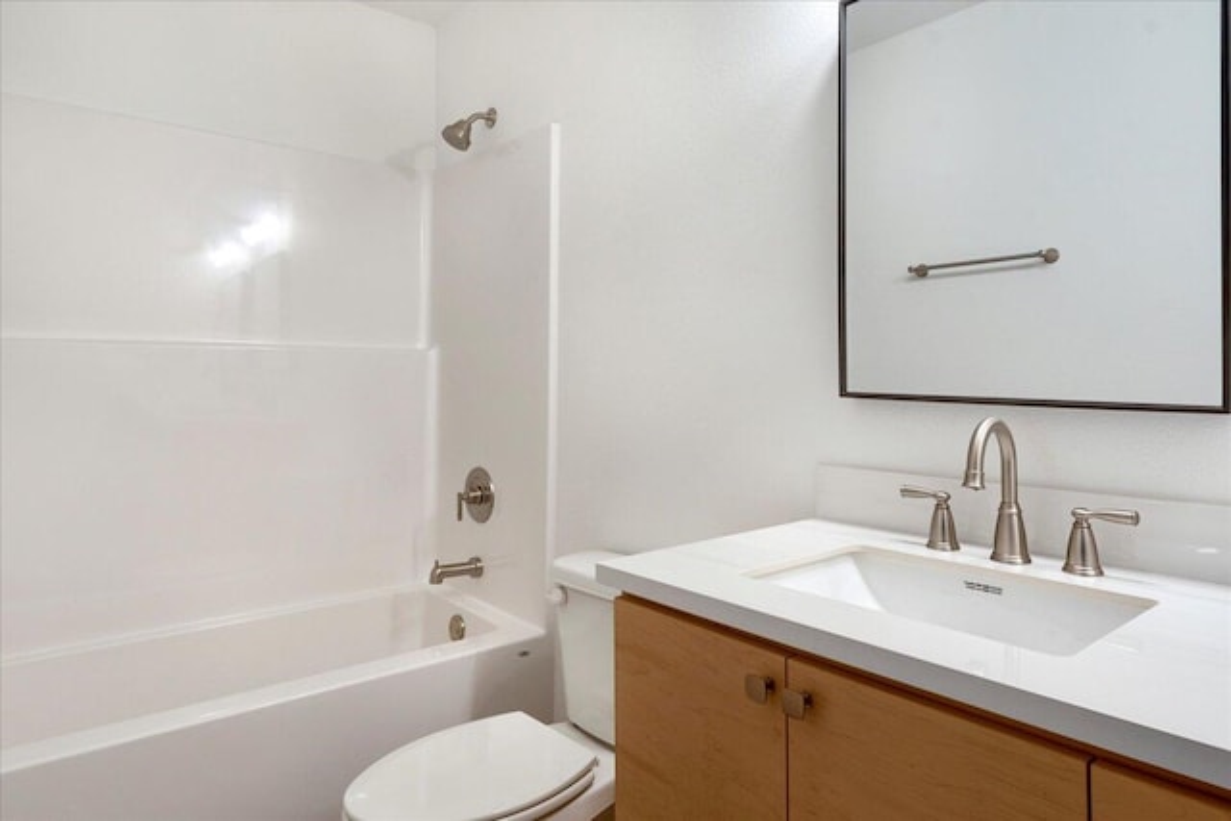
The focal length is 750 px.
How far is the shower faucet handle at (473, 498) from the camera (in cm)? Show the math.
Edge pixels: (478, 466), (478, 524)
Real span ≈ 18.2 cm
Span in the image = 524 - 466 = 58 px
Distance = focal length · real span / span in the image = 750 · 18.2 / 58 = 235.3 cm
